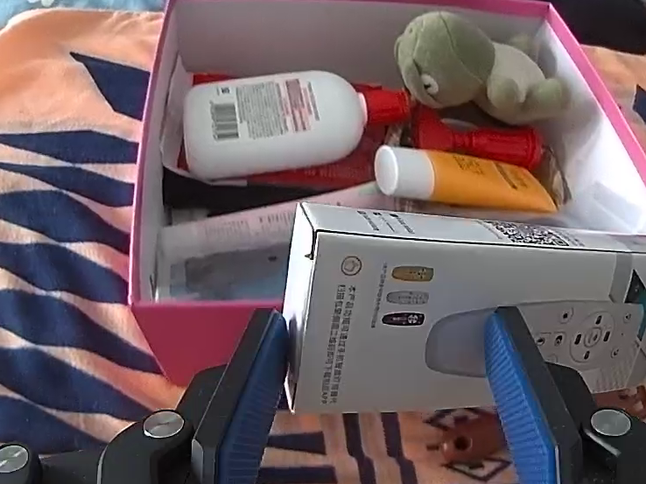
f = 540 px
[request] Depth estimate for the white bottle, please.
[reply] About 13.1 inches.
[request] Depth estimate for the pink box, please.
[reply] About 8.9 inches.
